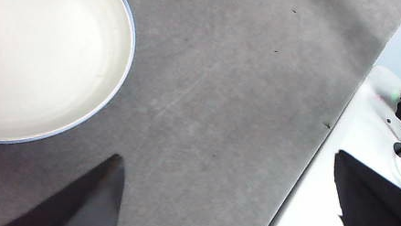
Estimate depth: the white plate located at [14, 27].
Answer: Approx. 34.7 cm
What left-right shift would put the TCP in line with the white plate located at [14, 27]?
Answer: Left: 18.0 cm
